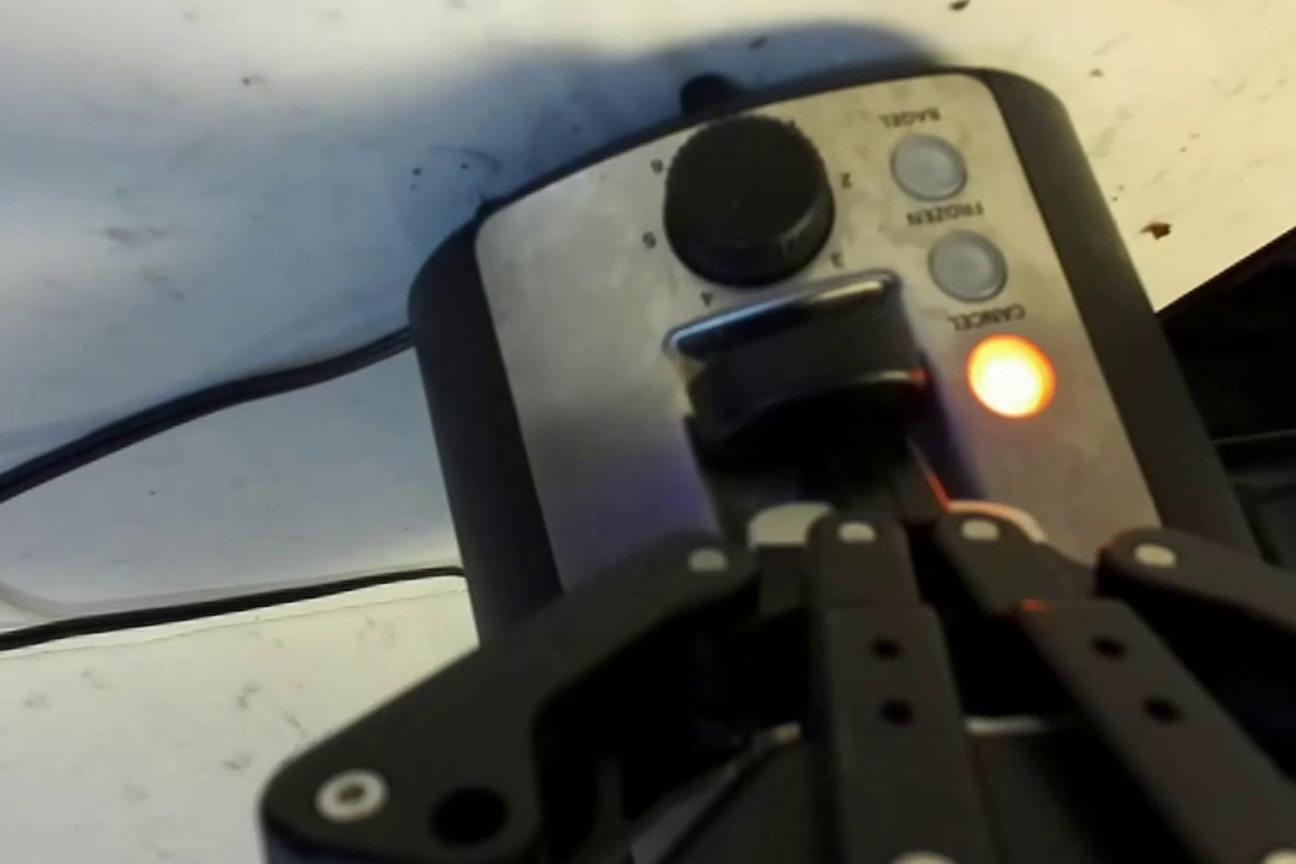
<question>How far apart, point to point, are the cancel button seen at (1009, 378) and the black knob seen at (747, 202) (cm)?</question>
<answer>The distance is about 4.6 cm.</answer>
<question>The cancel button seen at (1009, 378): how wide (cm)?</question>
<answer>It's about 1.3 cm across.</answer>
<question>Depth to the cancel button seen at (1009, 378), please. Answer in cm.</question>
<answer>Its depth is about 15.7 cm.</answer>
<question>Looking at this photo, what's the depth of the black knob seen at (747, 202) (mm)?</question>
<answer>155 mm, roughly.</answer>
